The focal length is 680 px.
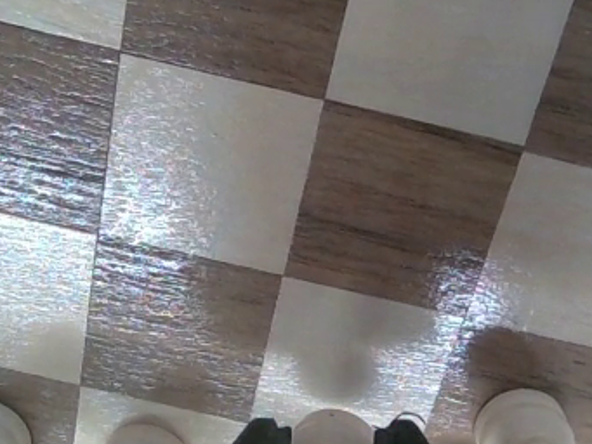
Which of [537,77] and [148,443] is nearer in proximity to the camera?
[537,77]

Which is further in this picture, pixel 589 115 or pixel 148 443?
pixel 148 443

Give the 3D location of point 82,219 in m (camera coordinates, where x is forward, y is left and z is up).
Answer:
(0.111, 0.034, 0.000)

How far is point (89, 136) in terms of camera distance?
106 millimetres

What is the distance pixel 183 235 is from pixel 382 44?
0.043 metres

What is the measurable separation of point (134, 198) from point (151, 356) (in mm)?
29

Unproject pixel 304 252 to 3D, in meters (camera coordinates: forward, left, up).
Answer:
(0.110, -0.001, -0.005)

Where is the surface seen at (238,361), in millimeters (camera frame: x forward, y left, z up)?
(118, 10, -24)

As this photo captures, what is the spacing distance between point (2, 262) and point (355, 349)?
0.060 meters

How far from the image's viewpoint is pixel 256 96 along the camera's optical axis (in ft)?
0.332

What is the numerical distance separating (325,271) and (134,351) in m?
0.037

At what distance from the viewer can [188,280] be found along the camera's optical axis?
0.113 m

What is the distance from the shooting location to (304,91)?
0.100 metres

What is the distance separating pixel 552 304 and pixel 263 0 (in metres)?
0.066

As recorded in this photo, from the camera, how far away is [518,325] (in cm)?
11.1

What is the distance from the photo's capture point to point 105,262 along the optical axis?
113 mm

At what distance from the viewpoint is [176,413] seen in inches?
4.83

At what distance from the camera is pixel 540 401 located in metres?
0.112

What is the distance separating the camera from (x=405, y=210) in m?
0.106
